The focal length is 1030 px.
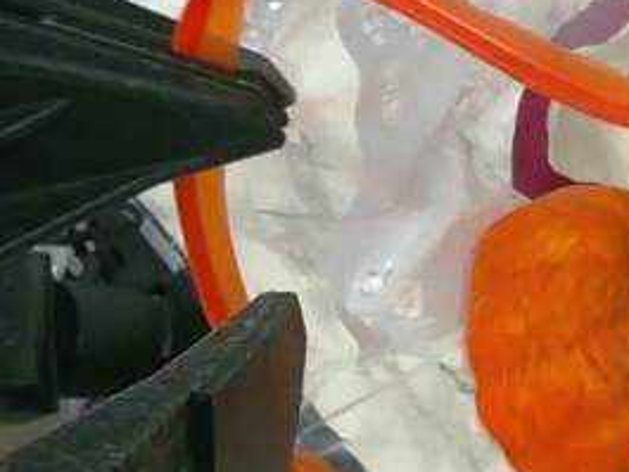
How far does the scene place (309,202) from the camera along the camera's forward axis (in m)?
0.53

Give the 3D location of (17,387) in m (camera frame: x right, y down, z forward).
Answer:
(-0.132, 0.069, 0.510)

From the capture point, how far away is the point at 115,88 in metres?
0.18

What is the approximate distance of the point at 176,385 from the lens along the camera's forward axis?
111 millimetres

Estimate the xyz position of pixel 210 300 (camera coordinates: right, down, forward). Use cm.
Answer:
(-2.4, 1.6, 26.6)

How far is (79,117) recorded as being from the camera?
19.4 cm

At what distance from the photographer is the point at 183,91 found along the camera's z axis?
186 mm

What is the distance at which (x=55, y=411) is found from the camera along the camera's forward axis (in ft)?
1.79

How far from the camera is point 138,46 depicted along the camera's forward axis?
18.9 cm

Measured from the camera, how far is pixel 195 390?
0.11 metres

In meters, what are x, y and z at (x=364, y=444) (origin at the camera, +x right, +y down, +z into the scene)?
(0.025, 0.096, 0.486)

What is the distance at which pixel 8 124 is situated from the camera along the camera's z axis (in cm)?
19.5

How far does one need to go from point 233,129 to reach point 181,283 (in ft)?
1.37
